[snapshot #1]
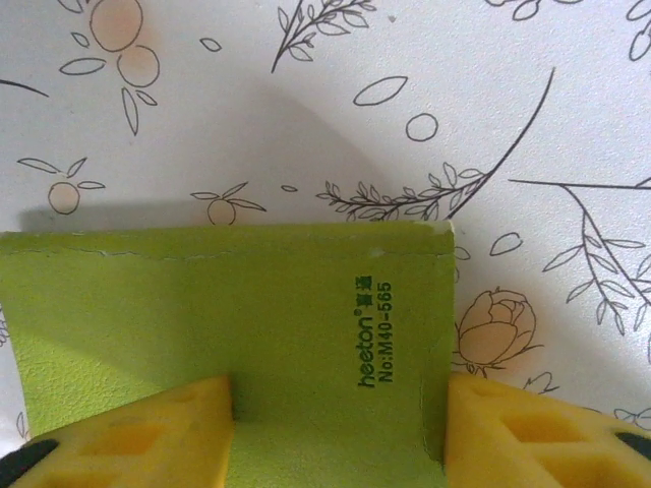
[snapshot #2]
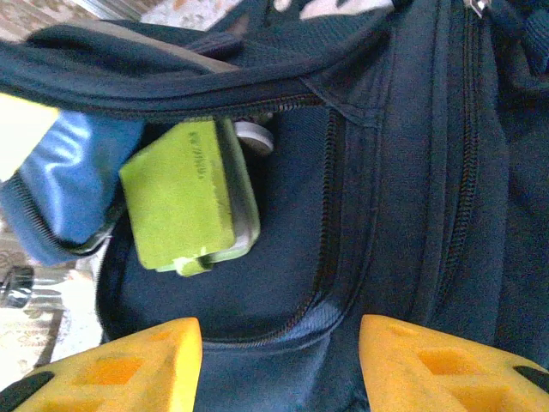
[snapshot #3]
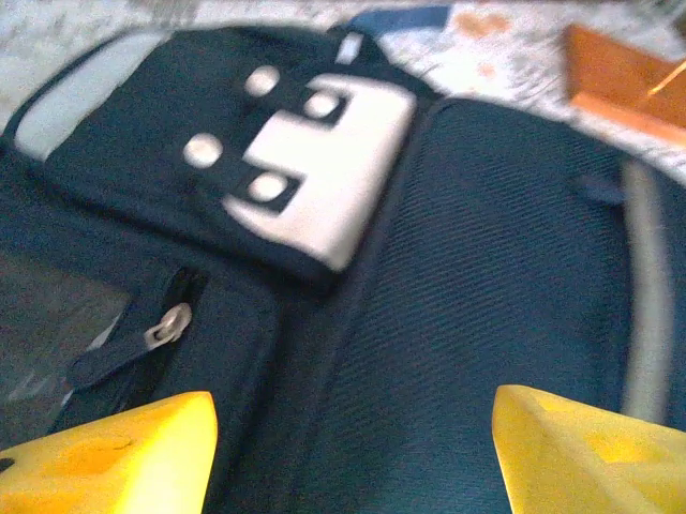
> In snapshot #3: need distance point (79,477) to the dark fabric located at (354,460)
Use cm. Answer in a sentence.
Between point (79,477) and the dark fabric located at (354,460), the distance is 7.9 cm.
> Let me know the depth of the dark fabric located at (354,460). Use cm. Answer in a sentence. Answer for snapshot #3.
The dark fabric located at (354,460) appears at a camera distance of 12.2 cm.
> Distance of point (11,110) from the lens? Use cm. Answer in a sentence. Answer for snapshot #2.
Point (11,110) is at a depth of 13.2 cm.
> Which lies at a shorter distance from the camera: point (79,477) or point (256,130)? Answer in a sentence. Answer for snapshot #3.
From the camera's viewpoint, the closer of point (79,477) and point (256,130) is point (79,477).
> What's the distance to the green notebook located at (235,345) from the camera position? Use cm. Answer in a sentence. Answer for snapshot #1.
The green notebook located at (235,345) lies at roughly 8.9 cm from the camera.
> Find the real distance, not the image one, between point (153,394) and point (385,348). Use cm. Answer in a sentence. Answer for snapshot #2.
Point (153,394) and point (385,348) sit about 4.9 cm from each other.
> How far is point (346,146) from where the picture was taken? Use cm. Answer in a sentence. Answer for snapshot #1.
The camera is separated from point (346,146) by 8.3 cm.
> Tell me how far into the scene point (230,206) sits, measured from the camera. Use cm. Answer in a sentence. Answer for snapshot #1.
The depth of point (230,206) is 8.9 cm.
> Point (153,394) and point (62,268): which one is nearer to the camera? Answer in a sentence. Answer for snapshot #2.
Point (153,394) and point (62,268) differ in depth, and the closer of them is point (153,394).
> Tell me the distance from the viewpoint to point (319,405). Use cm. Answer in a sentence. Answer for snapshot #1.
The z-distance from the camera to point (319,405) is 8.9 cm.
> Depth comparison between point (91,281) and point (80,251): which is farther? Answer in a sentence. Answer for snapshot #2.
Ranking point (91,281) and point (80,251) by depth, the farther comes out as point (91,281).
